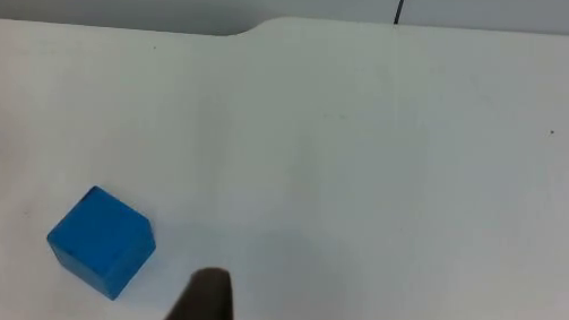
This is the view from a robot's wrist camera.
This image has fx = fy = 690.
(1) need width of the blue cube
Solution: 6.6 centimetres
